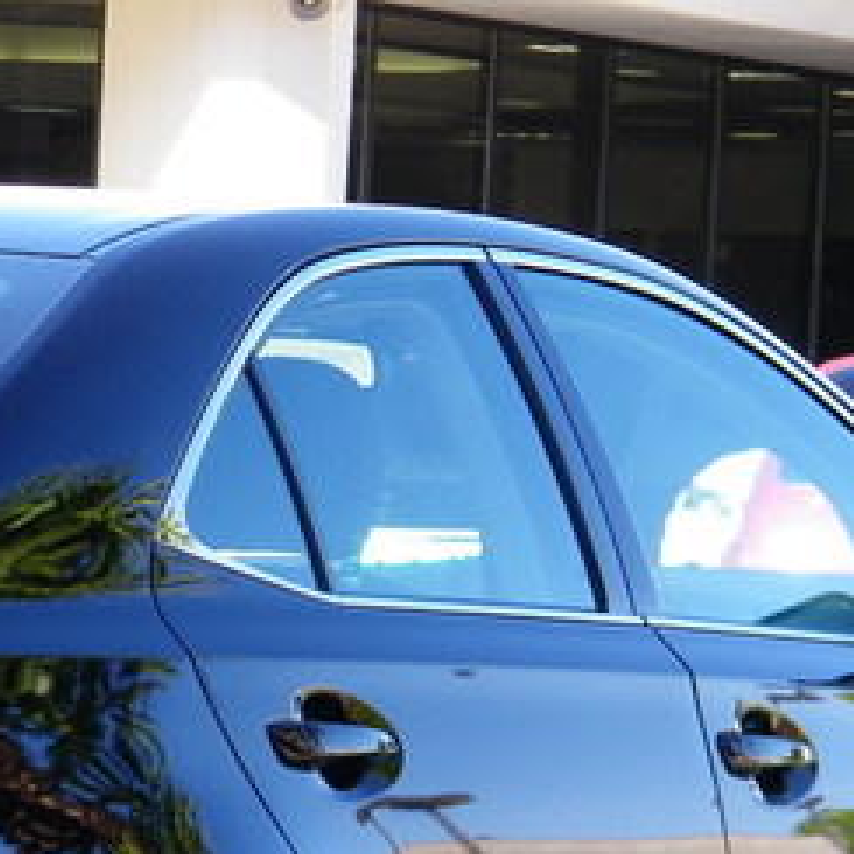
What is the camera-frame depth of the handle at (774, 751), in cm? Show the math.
Edge pixels: (719, 753), (815, 753)
Physical size across the line of sight: about 10.4 cm
Apparent size = 815 - 719 = 96 px
Focal length: about 6850 px
Distance = focal length * physical size / apparent size = 6850 * 10.4 / 96 = 742.1 cm
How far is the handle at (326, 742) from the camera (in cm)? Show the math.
Edge pixels: (269, 742), (401, 752)
Physical size across the line of sight: about 12.6 cm
Apparent size = sqrt((401 - 269)^2 + (752 - 742)^2) = 132 px
Distance = focal length * physical size / apparent size = 6850 * 12.6 / 132 = 653.9 cm
